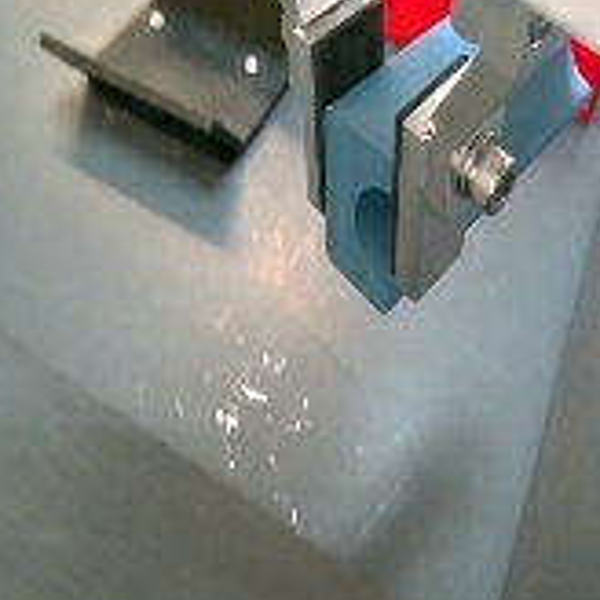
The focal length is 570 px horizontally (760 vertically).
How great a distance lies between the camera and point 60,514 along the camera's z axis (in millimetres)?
193

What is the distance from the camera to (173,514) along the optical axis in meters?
0.215

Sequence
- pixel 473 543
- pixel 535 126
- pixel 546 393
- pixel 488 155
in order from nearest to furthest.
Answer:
1. pixel 488 155
2. pixel 535 126
3. pixel 473 543
4. pixel 546 393

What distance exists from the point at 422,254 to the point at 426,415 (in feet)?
0.484

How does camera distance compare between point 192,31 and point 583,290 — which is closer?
point 583,290

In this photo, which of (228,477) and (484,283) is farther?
(484,283)

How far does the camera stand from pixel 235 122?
1.182ft

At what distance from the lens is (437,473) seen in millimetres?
254

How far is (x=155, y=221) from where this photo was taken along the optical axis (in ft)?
1.089

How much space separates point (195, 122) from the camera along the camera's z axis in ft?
1.042

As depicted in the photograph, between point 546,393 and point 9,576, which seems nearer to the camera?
point 9,576

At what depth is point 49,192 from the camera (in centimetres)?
34.4

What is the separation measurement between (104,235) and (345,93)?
220 millimetres

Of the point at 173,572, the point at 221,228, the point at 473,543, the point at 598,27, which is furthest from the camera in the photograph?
the point at 221,228

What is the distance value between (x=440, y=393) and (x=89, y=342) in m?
0.175

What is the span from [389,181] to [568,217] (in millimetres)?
240

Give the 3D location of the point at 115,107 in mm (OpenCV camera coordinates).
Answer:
(-117, -92, 379)

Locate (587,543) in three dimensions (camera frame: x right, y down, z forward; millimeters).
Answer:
(108, 69, 203)

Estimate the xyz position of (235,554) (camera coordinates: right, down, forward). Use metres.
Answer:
(-0.023, 0.069, 0.208)

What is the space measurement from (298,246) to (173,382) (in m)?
0.088

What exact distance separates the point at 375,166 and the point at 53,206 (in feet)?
0.844

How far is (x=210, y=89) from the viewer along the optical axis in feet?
1.231

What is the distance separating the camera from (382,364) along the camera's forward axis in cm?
28.3
